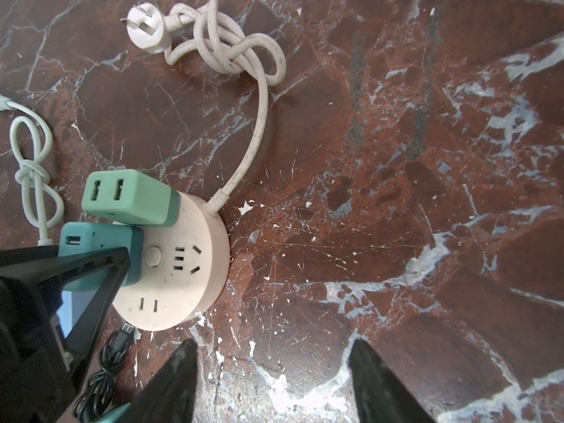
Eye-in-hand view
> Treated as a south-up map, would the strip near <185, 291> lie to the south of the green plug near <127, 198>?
No.
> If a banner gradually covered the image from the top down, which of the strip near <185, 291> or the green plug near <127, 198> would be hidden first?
The green plug.
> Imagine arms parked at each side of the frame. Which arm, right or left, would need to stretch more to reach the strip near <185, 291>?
Right.
